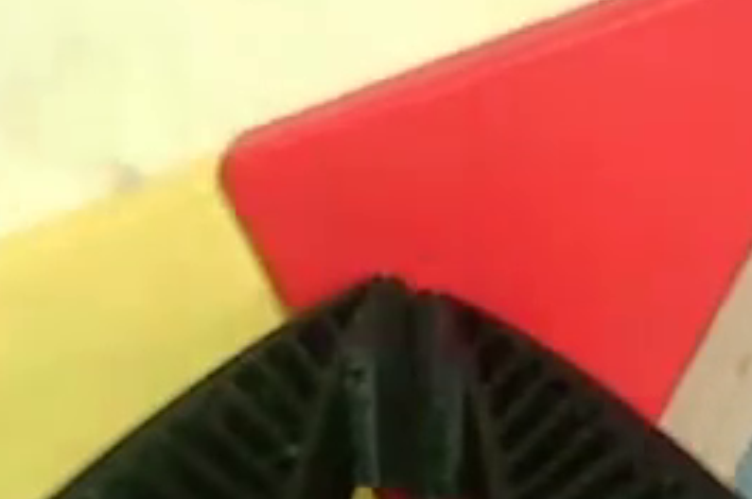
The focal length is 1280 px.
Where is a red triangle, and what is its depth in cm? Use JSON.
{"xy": [580, 177], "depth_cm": 11.6}
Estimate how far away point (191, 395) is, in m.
0.102
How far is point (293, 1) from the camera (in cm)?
12.0
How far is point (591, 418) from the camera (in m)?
0.102
